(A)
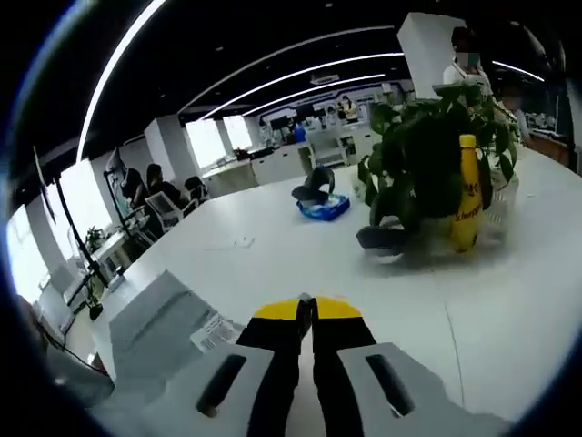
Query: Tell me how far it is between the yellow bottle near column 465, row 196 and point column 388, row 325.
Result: I get 0.23 metres.
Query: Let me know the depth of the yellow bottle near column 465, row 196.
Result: Estimated at 0.22 metres.
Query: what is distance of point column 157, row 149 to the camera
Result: 3.44 metres or so.
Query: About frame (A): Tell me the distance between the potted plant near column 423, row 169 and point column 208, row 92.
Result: The distance is about 5.19 metres.
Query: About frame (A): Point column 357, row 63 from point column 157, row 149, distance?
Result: Roughly 6.04 metres in a straight line.
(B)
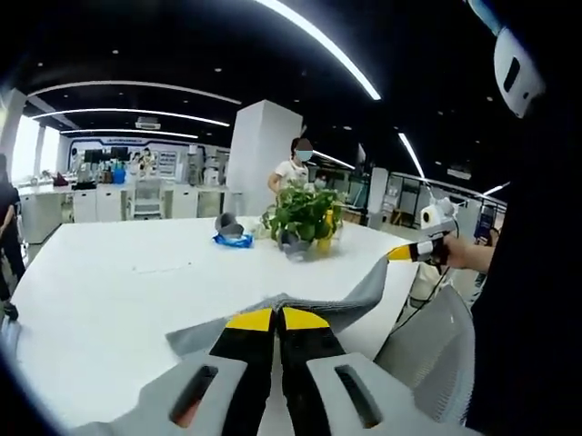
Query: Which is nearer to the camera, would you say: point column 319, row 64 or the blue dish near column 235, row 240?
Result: Going with the blue dish near column 235, row 240.
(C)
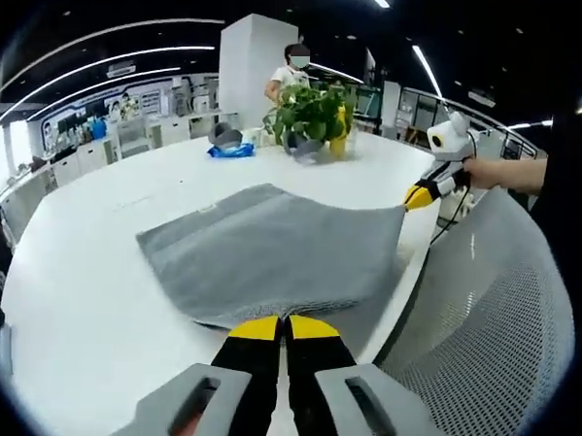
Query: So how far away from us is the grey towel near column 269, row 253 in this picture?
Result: About 0.31 metres from the camera.
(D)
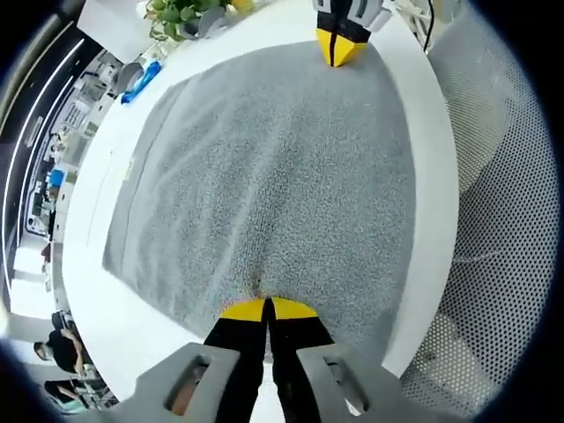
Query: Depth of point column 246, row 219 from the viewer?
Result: Depth: 0.14 metres.
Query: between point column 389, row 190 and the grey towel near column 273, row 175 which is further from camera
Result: The grey towel near column 273, row 175 is the farther one.
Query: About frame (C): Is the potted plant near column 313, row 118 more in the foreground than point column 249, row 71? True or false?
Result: true
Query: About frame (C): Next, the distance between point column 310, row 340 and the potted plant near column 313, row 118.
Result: About 0.75 metres, straight-line.
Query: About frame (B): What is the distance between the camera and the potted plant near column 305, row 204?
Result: 0.84 metres, roughly.
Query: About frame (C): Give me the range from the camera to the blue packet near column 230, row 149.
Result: 0.71 metres, roughly.
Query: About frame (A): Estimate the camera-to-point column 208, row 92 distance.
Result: 3.71 metres from the camera.
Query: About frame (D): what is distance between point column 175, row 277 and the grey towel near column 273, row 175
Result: Roughly 0.12 metres in a straight line.
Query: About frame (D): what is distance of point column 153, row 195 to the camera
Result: The depth is 0.19 metres.
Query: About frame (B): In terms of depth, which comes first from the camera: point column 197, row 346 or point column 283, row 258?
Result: That would be point column 197, row 346.
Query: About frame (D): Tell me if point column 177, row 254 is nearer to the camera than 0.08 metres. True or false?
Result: false
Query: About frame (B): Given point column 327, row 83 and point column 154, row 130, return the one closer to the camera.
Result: It looks like point column 327, row 83 is nearer.
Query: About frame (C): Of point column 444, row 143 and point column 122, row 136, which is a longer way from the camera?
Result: Farther: point column 122, row 136
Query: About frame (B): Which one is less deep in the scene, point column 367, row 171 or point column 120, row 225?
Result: The closer one is point column 120, row 225.
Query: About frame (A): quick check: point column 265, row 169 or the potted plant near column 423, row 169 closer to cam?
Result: The potted plant near column 423, row 169 is nearer the lens.
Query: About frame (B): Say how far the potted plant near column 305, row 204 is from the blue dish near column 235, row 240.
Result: Roughly 0.34 metres.
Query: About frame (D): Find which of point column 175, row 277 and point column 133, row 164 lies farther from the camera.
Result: Point column 133, row 164 sits farther back.
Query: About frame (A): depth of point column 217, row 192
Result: Its depth is about 3.33 metres.
